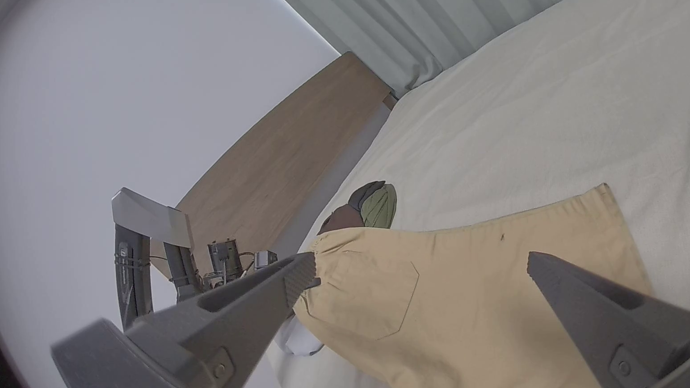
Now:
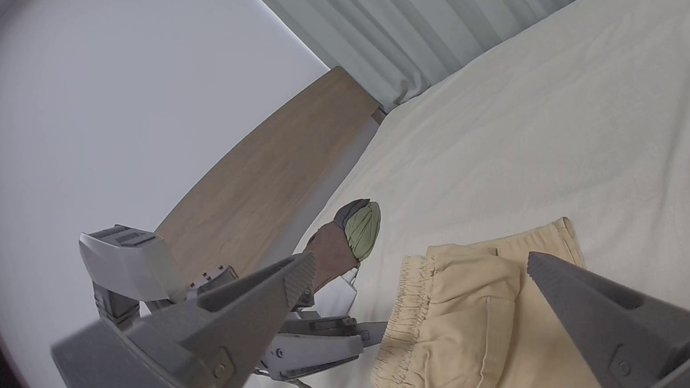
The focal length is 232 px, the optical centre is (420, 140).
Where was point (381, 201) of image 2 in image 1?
[397, 183]
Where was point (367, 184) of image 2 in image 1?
[381, 167]
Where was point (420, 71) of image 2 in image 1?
[433, 55]
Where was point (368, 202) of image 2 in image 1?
[383, 184]
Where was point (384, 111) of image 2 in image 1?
[395, 96]
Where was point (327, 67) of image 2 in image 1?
[338, 52]
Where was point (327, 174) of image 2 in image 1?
[339, 159]
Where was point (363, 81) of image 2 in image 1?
[374, 66]
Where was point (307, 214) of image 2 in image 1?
[320, 199]
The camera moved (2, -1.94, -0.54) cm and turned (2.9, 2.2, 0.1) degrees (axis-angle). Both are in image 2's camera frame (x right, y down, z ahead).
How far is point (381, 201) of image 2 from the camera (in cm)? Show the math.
Match in image 1: (397, 183)
Lens distortion: small
With the camera's turn undone = (397, 183) rotated by (-2.9, -2.2, -0.1) degrees = (388, 196)
Shift in x = 388 − 381 = 7 px, too small to triangulate
Depth ≈ 65.4 cm
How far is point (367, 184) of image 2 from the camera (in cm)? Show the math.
Match in image 1: (381, 167)
Lens distortion: small
With the camera's turn undone = (381, 167) rotated by (-2.9, -2.2, -0.1) degrees = (372, 179)
Shift in x = 372 − 367 = 5 px, too small to triangulate
Depth ≈ 83.0 cm
